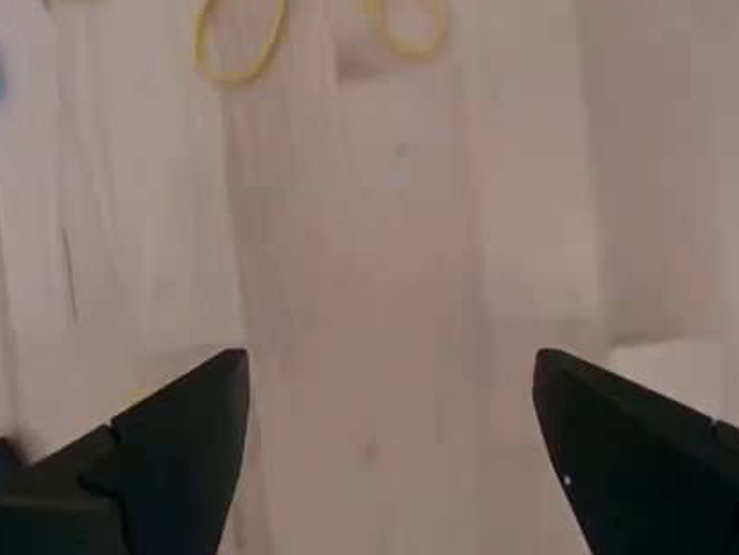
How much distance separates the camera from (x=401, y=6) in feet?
0.74

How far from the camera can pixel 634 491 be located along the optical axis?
0.257 feet

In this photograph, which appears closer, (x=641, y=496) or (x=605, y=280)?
(x=641, y=496)

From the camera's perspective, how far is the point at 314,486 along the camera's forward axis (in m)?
0.23

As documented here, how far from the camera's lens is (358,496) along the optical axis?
23.2 cm

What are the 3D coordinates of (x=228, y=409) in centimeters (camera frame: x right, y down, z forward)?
(-2.2, 2.0, 9.0)

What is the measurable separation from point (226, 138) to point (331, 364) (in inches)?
3.85

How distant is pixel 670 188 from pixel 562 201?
0.138ft

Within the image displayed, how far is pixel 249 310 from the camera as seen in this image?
228mm

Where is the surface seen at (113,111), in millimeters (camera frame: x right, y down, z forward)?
(-101, -65, 224)

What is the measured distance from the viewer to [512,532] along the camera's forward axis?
23.4cm

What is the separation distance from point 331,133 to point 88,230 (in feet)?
0.34

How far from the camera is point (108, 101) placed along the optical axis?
224mm

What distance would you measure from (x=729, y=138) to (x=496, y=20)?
0.10 metres

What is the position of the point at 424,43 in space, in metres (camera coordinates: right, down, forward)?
(0.021, -0.091, 0.226)

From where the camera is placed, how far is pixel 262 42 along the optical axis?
22.4cm

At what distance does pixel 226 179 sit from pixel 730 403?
0.714ft

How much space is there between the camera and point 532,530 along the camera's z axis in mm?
234

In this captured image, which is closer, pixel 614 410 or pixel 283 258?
pixel 614 410

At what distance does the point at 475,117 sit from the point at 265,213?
90 mm
